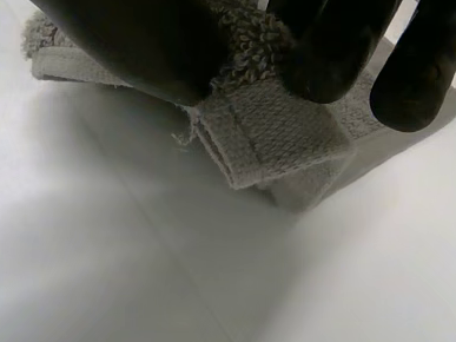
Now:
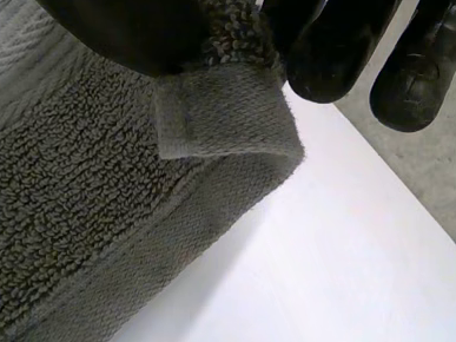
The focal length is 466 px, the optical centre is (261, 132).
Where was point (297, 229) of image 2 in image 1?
out of view
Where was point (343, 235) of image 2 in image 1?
out of view
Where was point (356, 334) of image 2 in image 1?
out of view
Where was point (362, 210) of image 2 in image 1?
out of view
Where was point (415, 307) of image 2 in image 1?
out of view
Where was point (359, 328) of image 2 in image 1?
out of view
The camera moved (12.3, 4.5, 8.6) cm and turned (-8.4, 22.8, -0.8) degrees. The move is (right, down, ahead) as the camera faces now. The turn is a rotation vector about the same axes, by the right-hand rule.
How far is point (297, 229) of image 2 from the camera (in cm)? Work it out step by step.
Match in image 1: out of view, so can't triangulate
Estimated depth ≈ 31.8 cm
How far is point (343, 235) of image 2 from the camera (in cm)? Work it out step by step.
Match in image 1: out of view, so can't triangulate
Estimated depth ≈ 36.2 cm
